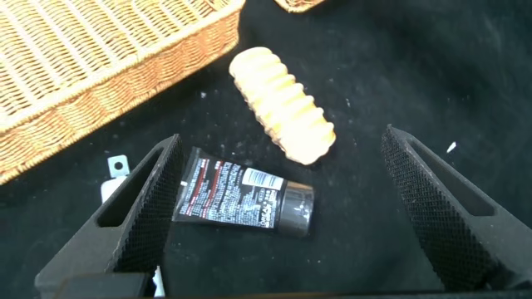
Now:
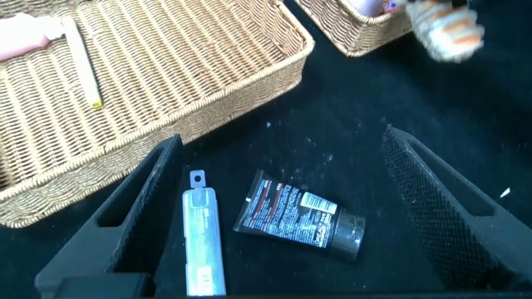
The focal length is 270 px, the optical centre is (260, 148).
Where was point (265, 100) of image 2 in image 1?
[197, 66]
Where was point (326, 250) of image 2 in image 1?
[274, 230]
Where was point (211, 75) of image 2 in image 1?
[129, 40]
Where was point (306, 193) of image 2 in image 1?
[248, 170]
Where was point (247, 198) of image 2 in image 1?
[182, 182]
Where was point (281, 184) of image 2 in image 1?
[220, 162]
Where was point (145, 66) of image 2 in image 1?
[39, 31]
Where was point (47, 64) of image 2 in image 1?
out of view
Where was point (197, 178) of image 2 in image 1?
[118, 166]
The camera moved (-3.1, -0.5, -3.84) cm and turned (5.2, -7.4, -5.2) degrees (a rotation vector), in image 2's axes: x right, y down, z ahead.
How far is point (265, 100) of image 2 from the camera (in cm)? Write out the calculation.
In image 1: (197, 66)
Lens distortion: small
Without the rotation = (197, 66) rotated by (-5.2, 7.4, 5.2) degrees = (240, 90)
Disparity in x = 240 - 265 = -25 px
Pixels from centre = 240 - 260 = -20 px
Depth = (focal length * move right - pixels from centre * move ahead) / disparity = (270 * (-3.1) - (-20) * (-3.84)) / (-25) = (-837 - 76.8) / (-25) = -913.8 / (-25) = 36.6 cm
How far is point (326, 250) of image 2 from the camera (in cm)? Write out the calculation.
In image 1: (274, 230)
Lens distortion: small
Without the rotation = (274, 230) rotated by (-5.2, 7.4, 5.2) degrees = (301, 262)
Disparity in x = 301 - 326 = -25 px
Pixels from centre = 301 - 260 = 41 px
Depth = (focal length * move right - pixels from centre * move ahead) / disparity = (270 * (-3.1) - 41 * (-3.84)) / (-25) = (-837 - (-157.44)) / (-25) = -679.56 / (-25) = 27.2 cm
